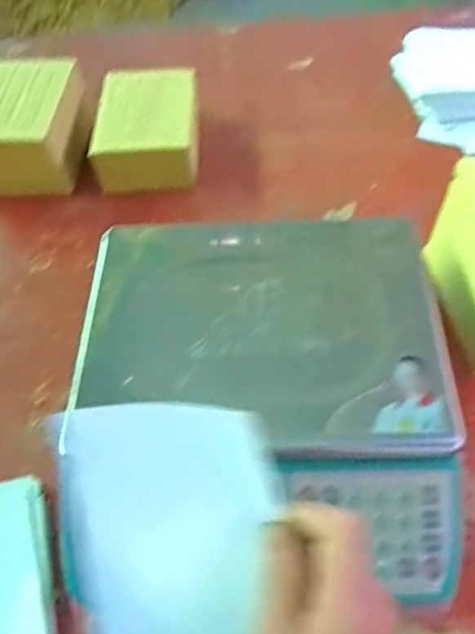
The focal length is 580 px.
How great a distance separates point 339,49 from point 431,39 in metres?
0.143

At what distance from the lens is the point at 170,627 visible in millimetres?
319

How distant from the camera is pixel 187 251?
0.519 metres

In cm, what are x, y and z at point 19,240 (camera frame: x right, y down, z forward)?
(-25.7, -9.1, 68.8)

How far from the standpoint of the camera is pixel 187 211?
703 millimetres

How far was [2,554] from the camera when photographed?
48.6cm

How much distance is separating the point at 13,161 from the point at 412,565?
1.932 ft

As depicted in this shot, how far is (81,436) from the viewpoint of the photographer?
0.309 m

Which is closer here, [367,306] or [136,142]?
[367,306]

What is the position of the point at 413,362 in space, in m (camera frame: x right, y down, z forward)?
(0.138, 0.036, 0.449)

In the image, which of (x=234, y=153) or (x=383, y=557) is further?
(x=234, y=153)

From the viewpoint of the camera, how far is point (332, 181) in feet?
2.440

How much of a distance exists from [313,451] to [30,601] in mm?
254

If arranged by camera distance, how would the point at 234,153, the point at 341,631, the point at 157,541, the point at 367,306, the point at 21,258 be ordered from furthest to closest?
the point at 234,153 > the point at 21,258 > the point at 367,306 > the point at 157,541 > the point at 341,631

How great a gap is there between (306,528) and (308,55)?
765mm

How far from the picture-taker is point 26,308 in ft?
2.009

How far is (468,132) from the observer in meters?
0.734

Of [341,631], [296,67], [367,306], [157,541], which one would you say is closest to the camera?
[341,631]

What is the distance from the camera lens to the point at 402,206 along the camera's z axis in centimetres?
69.3

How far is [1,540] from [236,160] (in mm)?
510

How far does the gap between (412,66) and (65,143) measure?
0.495 metres

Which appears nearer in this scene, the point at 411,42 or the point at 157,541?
the point at 157,541

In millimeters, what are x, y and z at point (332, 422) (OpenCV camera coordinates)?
(70, 78, 427)
